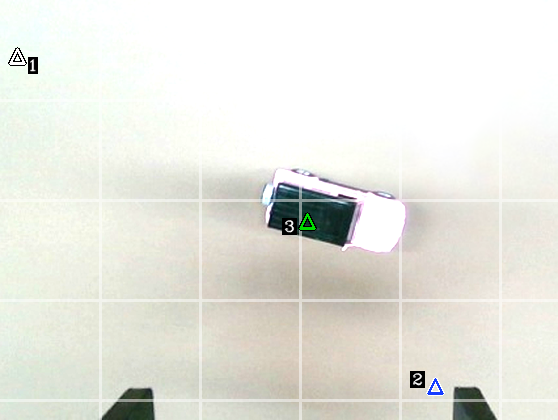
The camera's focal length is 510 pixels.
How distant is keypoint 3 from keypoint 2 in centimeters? 23.9 centimeters
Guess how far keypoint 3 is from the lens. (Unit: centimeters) 44.7 centimeters
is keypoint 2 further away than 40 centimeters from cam Yes
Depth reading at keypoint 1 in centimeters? 49.7 centimeters
